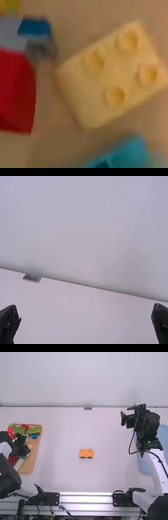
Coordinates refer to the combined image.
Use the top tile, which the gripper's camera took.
**For the point at column 101, row 137 and the point at column 126, row 88, whose distance to the camera is larger?**
The point at column 101, row 137.

**depth of the point at column 37, row 150**
0.155m.

**Guess how far the point at column 44, row 50 is from the lens.**
0.147m.

**From the camera, how far is the point at column 164, row 46?**
0.143m.

**What's the distance between the point at column 37, row 150 and the point at column 99, row 83?**
0.053m.

